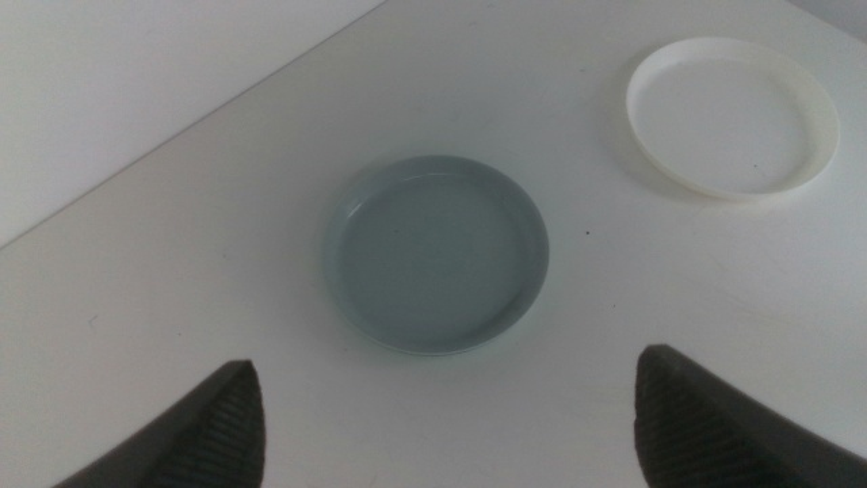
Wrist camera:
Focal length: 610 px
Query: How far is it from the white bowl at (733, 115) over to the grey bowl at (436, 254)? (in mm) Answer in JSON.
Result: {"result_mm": 319}
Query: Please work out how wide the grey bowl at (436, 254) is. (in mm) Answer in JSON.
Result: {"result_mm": 192}
